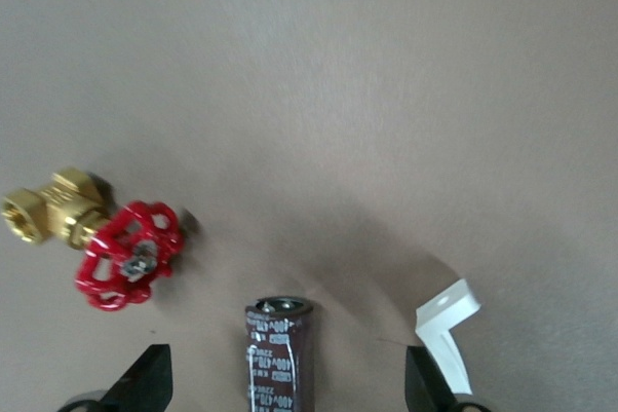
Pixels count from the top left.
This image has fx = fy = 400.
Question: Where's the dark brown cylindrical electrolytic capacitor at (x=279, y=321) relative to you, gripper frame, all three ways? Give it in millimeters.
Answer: Left: 4 millimeters, up: 19 millimeters and forward: 2 millimeters

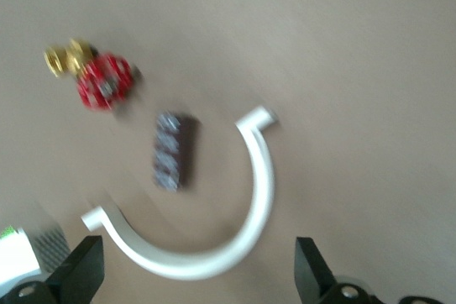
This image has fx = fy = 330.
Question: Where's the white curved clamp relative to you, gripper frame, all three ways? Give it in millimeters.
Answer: Left: 30 millimeters, down: 63 millimeters and forward: 110 millimeters

